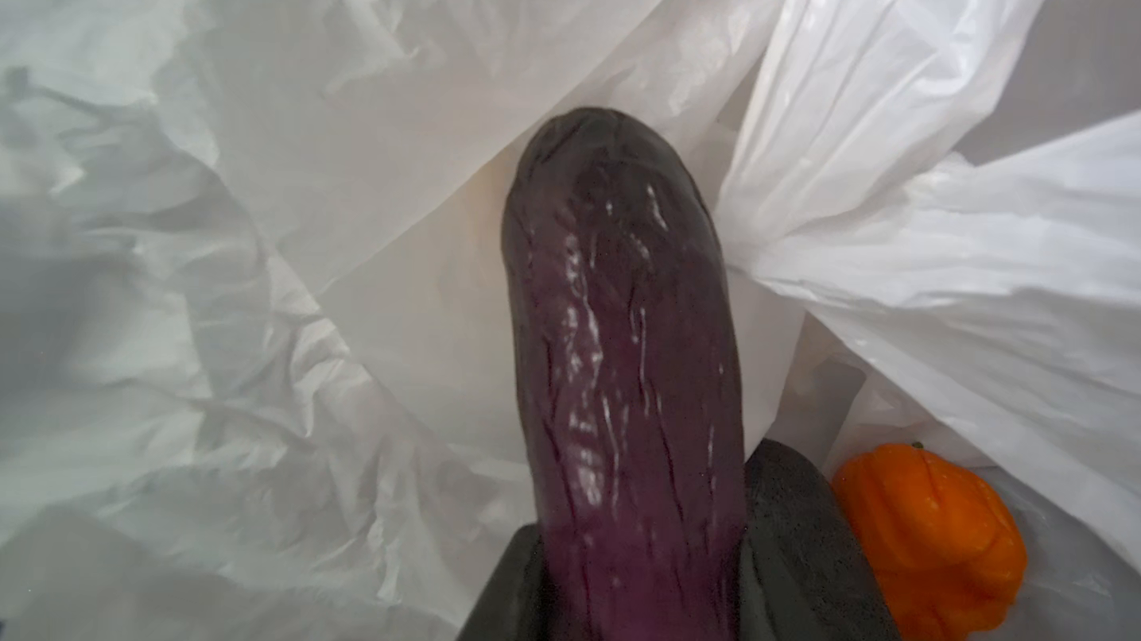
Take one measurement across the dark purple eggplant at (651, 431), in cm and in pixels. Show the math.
Actual size ≈ 3.4 cm
Endpoints: (527, 444), (741, 423)
Apparent size = √((741 - 527)² + (444 - 423)²) = 215 px
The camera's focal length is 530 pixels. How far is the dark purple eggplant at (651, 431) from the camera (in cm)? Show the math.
Depth = focal length · actual size / apparent size = 530 · 3.4 / 215 = 8.4 cm
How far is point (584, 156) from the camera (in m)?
0.08
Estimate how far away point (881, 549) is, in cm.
21.8
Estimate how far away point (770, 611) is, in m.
0.07
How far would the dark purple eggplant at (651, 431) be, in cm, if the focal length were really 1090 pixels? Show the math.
Depth = focal length · actual size / apparent size = 1090 · 3.4 / 215 = 17.2 cm
